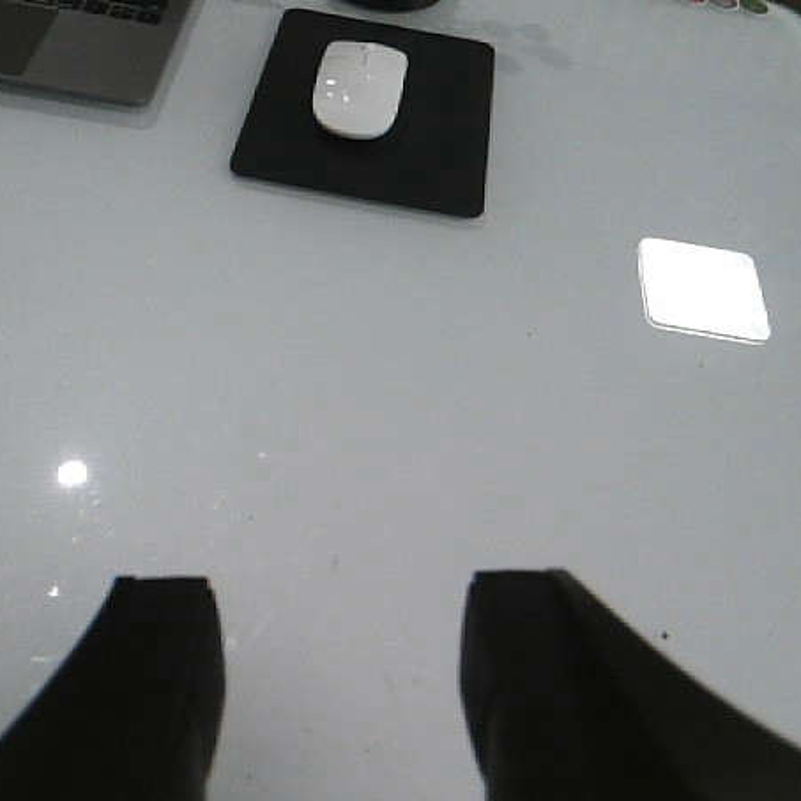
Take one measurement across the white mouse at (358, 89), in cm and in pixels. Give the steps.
Actual size ≈ 5.6 cm
Edges: (318, 79), (398, 99)
Size in the image = √((398 - 318)² + (99 - 79)²) = 82 px
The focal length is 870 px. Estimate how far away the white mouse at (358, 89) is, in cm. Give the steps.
Depth = focal length · actual size / size in the image = 870 · 5.6 / 82 = 59.4 cm
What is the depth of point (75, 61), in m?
0.59
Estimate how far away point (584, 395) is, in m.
0.47
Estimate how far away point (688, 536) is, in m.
0.42
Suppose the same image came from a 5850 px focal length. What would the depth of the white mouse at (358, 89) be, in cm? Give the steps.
Depth = focal length · actual size / size in the image = 5850 · 5.6 / 82 = 399.5 cm
